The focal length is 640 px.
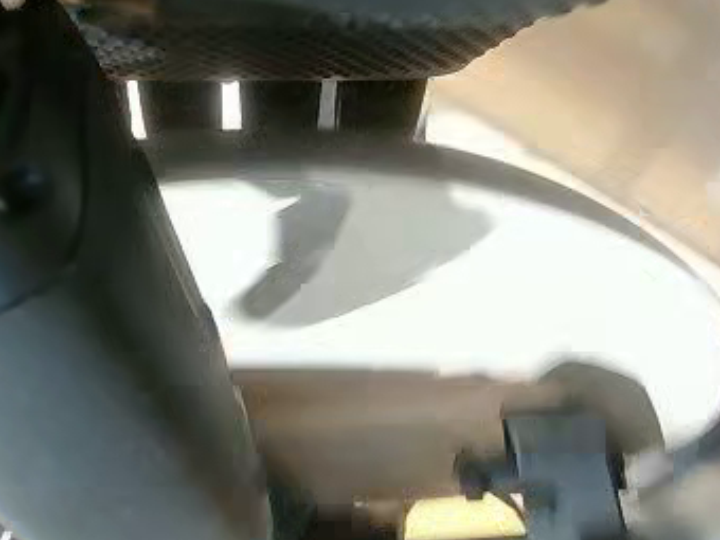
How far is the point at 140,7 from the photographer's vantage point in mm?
61

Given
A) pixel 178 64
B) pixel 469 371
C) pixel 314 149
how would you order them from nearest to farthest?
pixel 178 64
pixel 314 149
pixel 469 371

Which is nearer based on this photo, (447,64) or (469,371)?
(447,64)

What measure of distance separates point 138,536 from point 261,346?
0.359ft

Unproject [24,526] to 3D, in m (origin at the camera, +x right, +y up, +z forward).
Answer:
(-0.037, -0.029, 0.064)

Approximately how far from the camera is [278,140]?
0.135m

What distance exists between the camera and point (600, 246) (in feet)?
0.514

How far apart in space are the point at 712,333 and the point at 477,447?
0.237 ft

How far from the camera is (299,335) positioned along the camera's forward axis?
0.579ft

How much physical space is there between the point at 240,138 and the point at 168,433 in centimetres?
8.7

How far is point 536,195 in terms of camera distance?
0.470 ft

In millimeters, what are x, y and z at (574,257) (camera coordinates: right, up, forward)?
(48, 2, 160)

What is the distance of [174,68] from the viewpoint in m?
0.086

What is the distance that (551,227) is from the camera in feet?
0.493

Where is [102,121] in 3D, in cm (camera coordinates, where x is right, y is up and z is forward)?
(-2.4, 1.4, 5.7)

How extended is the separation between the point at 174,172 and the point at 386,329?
0.244 feet

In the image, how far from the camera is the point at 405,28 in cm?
7.8

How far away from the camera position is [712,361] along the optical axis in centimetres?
20.1

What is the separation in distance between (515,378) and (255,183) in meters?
0.106

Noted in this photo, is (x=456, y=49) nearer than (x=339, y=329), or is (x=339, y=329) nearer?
(x=456, y=49)

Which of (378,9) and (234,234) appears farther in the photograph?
(234,234)

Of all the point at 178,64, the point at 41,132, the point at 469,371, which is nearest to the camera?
the point at 41,132

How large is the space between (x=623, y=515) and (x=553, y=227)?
111 millimetres
